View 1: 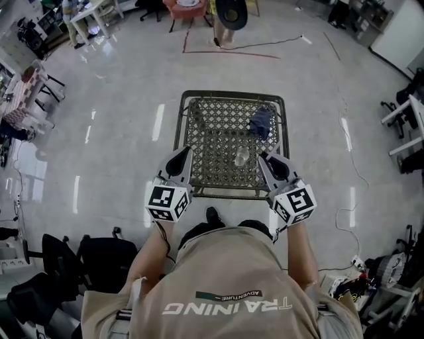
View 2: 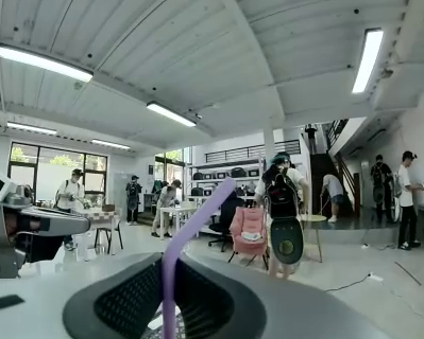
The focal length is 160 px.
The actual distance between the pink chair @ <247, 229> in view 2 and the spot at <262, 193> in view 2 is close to 1.11 meters.
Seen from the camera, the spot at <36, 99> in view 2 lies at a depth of 1.79 meters.
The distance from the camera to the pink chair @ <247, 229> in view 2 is 2.64 meters.
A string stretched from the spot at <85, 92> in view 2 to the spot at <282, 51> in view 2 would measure 3.08 meters.
